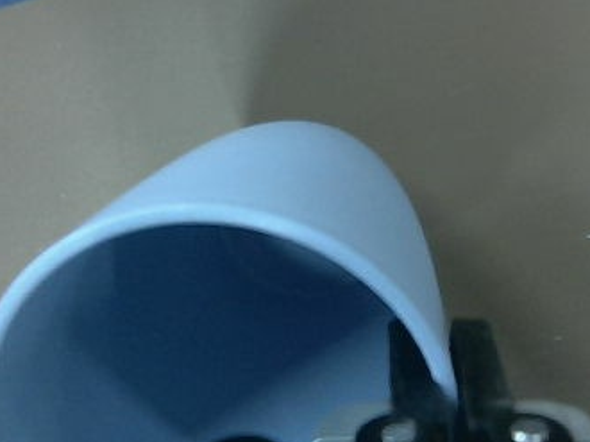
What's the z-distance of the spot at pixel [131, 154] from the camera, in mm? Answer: 270mm
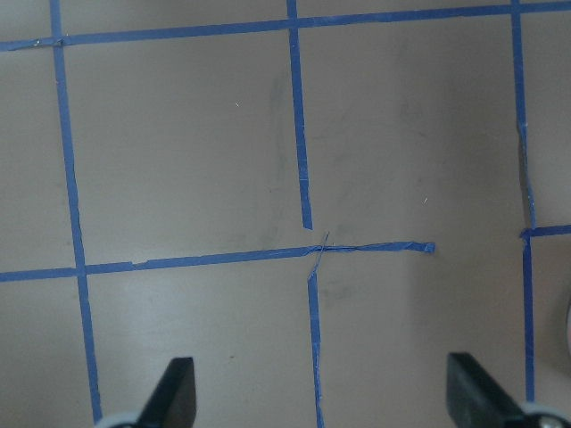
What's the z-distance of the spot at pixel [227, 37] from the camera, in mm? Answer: 425mm
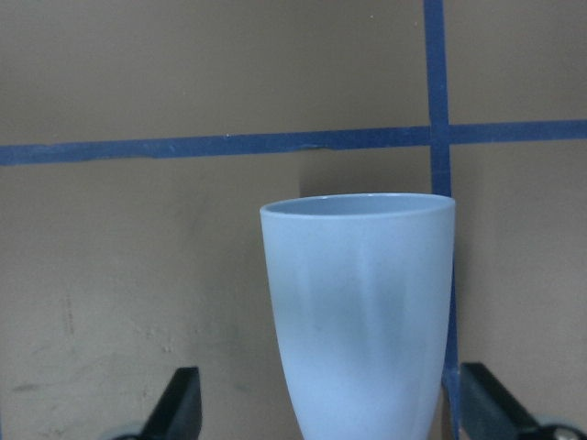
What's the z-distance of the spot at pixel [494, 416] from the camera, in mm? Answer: 119mm
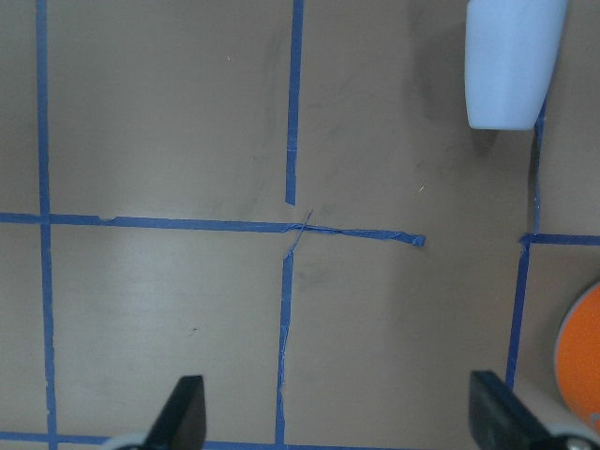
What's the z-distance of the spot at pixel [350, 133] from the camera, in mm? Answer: 421mm
